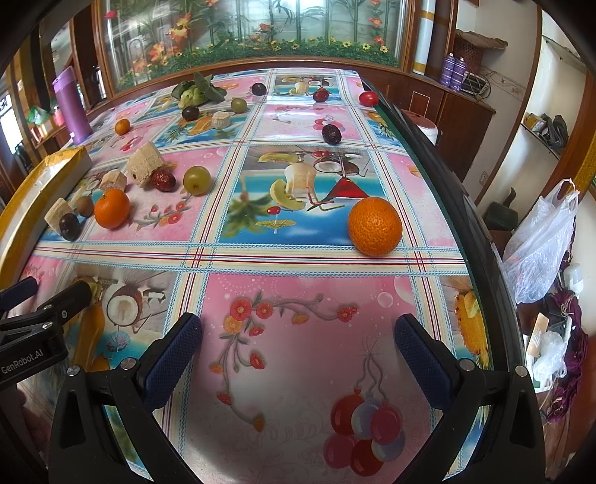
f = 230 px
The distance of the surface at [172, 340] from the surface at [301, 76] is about 49cm.
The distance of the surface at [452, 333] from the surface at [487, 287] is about 5cm.
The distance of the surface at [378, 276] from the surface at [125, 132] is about 46cm.
